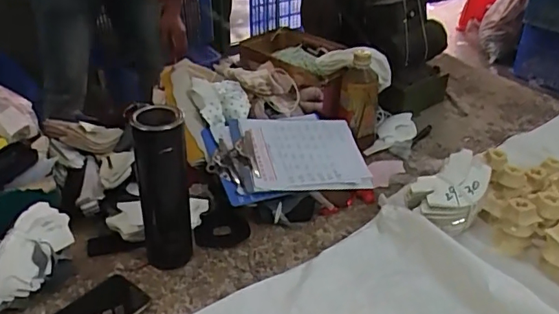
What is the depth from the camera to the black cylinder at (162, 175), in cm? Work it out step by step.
Opposite edges: (152, 104), (178, 267)
Actual size parallel to the image plane ≈ 21.7 cm
Size in the image = √((178 − 152)² + (267 − 104)²) = 165 px
Focal length ≈ 510 px
Depth = focal length × actual size ÷ size in the image = 510 × 21.7 ÷ 165 = 67.1 cm
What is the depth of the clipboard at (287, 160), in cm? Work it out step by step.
Opposite edges: (220, 147), (356, 144)
Actual size parallel to the image plane ≈ 22.6 cm
Size in the image = √((356 − 220)² + (147 − 144)²) = 136 px
Depth = focal length × actual size ÷ size in the image = 510 × 22.6 ÷ 136 = 84.8 cm
